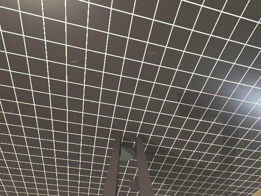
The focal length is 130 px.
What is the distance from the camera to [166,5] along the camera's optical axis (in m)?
0.093

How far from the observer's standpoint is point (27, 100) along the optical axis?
127 millimetres

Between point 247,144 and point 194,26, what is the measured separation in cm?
16.8

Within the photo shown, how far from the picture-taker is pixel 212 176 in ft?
0.646

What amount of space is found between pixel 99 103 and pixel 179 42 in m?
0.094

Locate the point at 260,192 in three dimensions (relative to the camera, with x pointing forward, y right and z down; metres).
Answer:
(1.638, 1.693, 1.236)

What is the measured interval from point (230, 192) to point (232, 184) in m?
0.026

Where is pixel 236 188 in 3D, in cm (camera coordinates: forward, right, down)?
(21.3, 18.0, 15.3)

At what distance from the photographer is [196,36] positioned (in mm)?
103

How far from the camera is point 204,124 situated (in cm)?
14.7

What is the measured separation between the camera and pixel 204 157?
175 millimetres

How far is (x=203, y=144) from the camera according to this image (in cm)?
16.2

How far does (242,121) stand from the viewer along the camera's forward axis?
0.479ft

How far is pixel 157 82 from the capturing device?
12.1 centimetres

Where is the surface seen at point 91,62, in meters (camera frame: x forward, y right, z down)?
(0.111, -0.034, -0.032)
